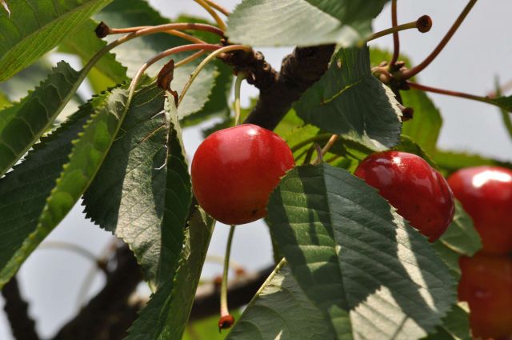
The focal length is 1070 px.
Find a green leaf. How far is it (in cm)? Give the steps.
Location: (134, 182)
Edge pixels: (142, 89), (147, 279)
Size in pixels = √((147 - 142)² + (279 - 89)²) = 190 px
True size ≈ 3.9 cm
Distance = focal length × true size / size in pixels = 1070 × 3.9 / 190 = 22.0 cm
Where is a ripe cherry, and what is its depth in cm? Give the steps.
Location: (239, 172)
Edge pixels: (206, 211), (273, 132)
Size in pixels = √((273 - 206)² + (211 - 132)²) = 104 px
True size ≈ 2.2 cm
Distance = focal length × true size / size in pixels = 1070 × 2.2 / 104 = 22.6 cm
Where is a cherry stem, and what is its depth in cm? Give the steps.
Location: (167, 32)
Edge pixels: (109, 28), (206, 42)
Size in pixels = √((206 - 109)² + (42 - 28)²) = 98 px
True size ≈ 2.5 cm
Distance = focal length × true size / size in pixels = 1070 × 2.5 / 98 = 27.3 cm
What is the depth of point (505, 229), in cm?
32.8
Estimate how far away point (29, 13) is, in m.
0.233
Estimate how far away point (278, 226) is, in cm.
21.2
